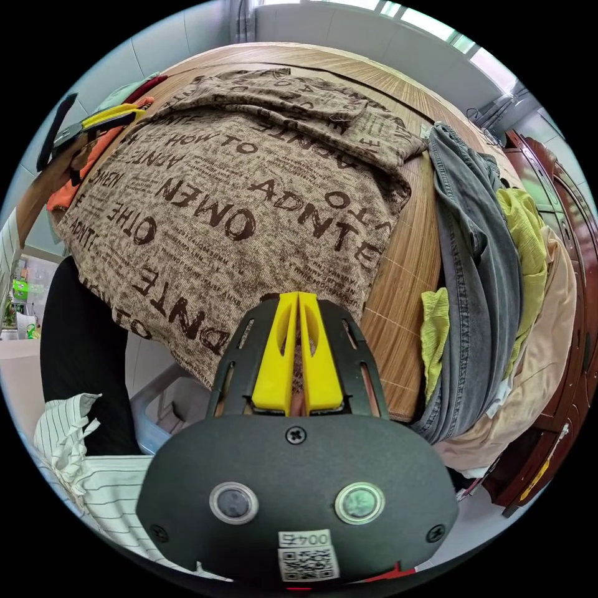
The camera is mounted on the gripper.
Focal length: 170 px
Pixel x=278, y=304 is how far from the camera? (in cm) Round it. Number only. 10
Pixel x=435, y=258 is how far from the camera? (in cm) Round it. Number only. 19
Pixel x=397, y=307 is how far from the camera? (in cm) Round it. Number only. 18
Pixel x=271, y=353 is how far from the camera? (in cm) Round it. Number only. 8
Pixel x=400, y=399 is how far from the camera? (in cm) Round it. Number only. 17
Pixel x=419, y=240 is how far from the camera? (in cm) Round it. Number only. 19
